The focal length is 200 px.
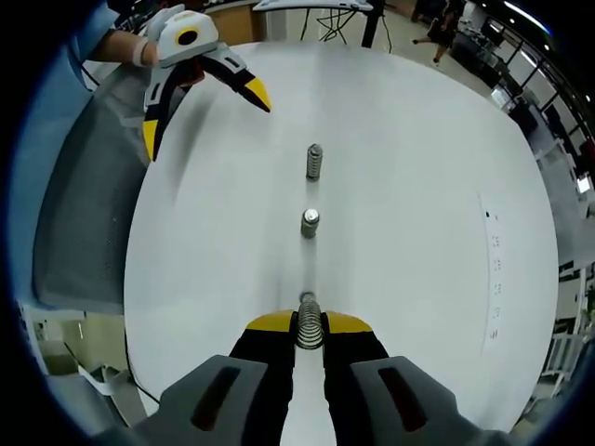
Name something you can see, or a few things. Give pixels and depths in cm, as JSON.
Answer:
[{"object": "pins", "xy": [310, 224], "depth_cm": 16.2}, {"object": "spring", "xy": [308, 326], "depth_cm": 9.9}]

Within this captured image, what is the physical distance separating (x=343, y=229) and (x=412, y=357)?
188 mm

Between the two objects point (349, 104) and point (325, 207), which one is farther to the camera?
point (349, 104)

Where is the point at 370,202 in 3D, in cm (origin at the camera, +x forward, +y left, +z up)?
(22.9, -7.9, 3.0)

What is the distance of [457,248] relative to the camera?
21.8 cm

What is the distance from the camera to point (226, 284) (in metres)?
0.199

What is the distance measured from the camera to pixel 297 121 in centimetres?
26.0

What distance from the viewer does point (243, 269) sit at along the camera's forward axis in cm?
20.4

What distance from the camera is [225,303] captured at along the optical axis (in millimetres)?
193

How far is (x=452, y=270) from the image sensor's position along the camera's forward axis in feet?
0.688

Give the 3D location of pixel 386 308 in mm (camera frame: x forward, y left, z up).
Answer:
(197, -91, -92)

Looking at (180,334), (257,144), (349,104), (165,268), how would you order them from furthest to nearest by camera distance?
(349,104) → (257,144) → (165,268) → (180,334)

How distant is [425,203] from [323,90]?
0.250 m

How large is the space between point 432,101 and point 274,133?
359 millimetres

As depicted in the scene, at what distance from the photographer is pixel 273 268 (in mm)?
206

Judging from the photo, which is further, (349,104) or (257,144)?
(349,104)

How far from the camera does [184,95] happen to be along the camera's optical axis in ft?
0.935

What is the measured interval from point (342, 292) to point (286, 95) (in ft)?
1.014
